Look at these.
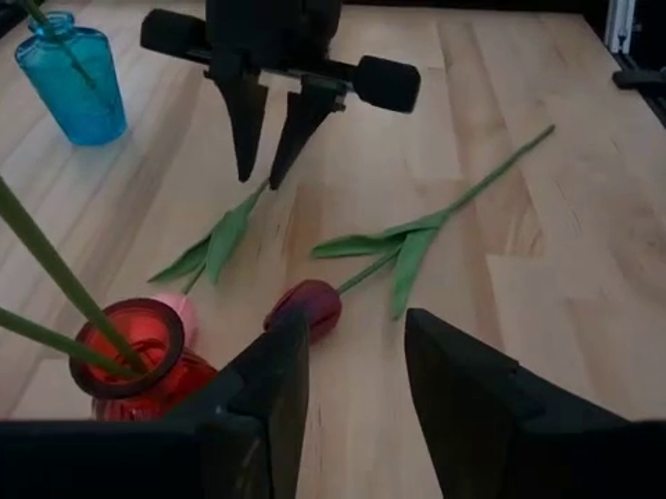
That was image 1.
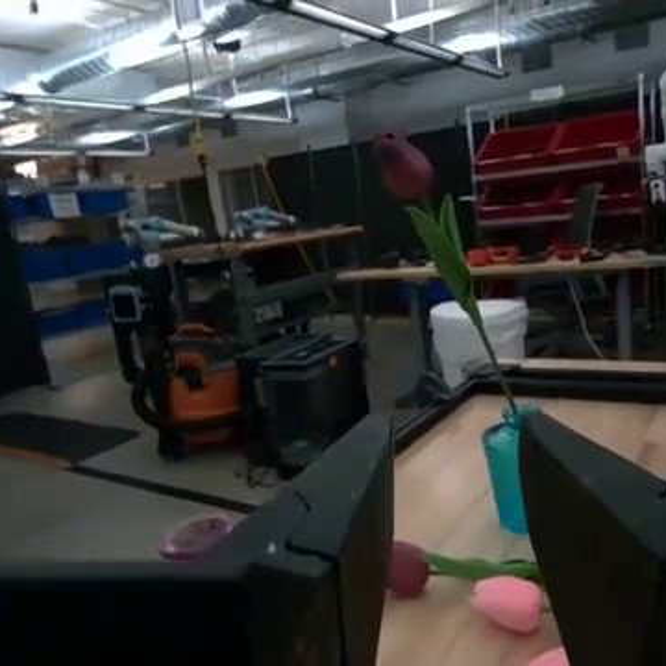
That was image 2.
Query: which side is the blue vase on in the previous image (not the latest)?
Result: left
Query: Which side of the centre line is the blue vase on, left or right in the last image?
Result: right
